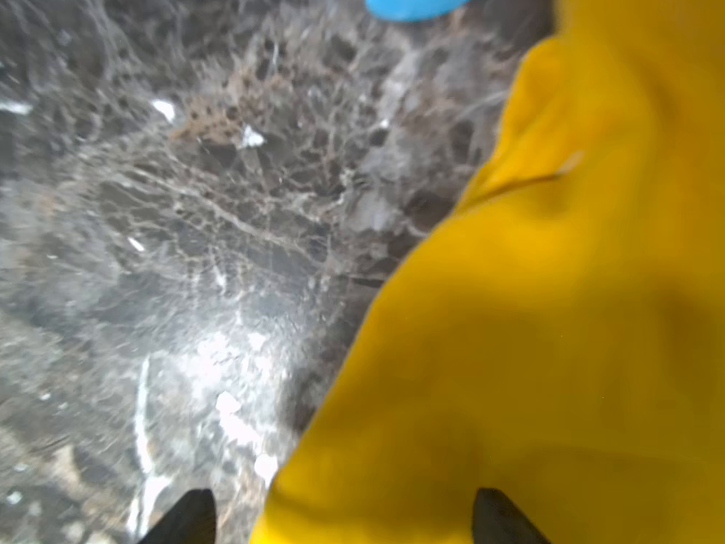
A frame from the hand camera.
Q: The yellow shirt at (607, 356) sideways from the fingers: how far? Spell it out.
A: Six centimetres to the right
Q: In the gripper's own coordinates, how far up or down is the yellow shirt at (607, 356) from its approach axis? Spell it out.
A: Four centimetres up
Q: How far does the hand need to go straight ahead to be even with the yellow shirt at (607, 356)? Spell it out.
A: One centimetre
